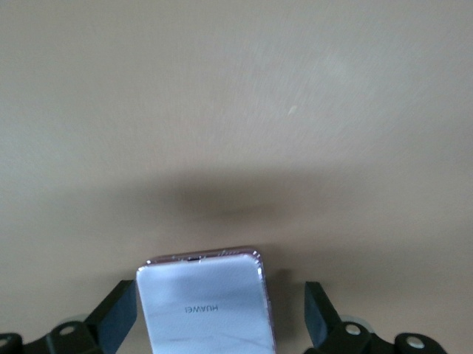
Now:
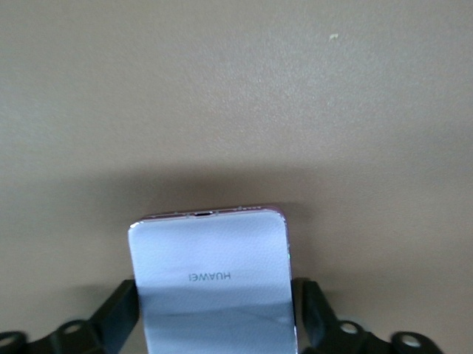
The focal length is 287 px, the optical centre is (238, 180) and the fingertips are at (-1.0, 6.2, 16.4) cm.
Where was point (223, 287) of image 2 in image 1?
[212, 317]
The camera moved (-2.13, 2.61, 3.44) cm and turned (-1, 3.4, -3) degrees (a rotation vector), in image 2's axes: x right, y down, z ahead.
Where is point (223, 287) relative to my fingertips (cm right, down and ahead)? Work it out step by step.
In image 1: (212, 317)
Lens distortion: small
Without the rotation = (212, 317) rotated by (1, -3.4, 3) degrees = (188, 310)
Shift in x = 188 - 223 = -35 px
Pixels from centre = 188 - 238 = -50 px
Depth = (focal length * move right - pixels from centre * move ahead) / shift = (287 * (-2.13) - (-50) * 3.44) / (-35) = (-611.31 - (-172)) / (-35) = -439.31 / (-35) = 12.6 cm
Right of the camera = (x - centre x) * depth / focal length = (223 - 238) * 12.6 / 287 = -0.7 cm
Down from the camera = (y - centre y) * depth / focal length = (287 - 180) * 12.6 / 287 = 4.7 cm
Offset = (right, down, depth) - fingertips = (-0.7, 4.7, 12.6) - (-1.0, 6.2, 16.4) = (0.3, -1.5, -3.8) cm
Between the fingers? no
